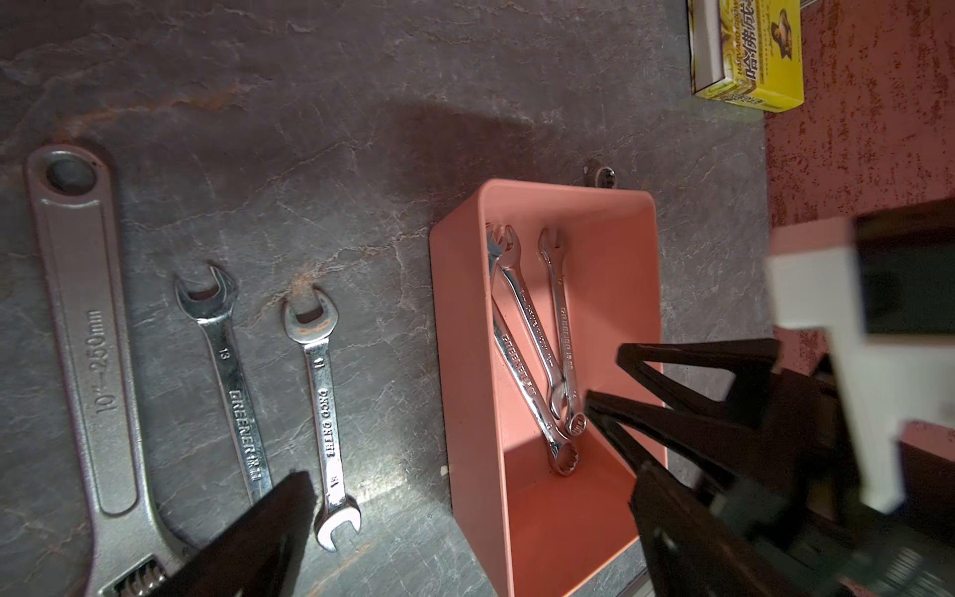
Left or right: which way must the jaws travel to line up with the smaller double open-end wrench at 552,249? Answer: Right
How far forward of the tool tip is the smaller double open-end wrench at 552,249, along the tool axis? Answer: 22.3 centimetres
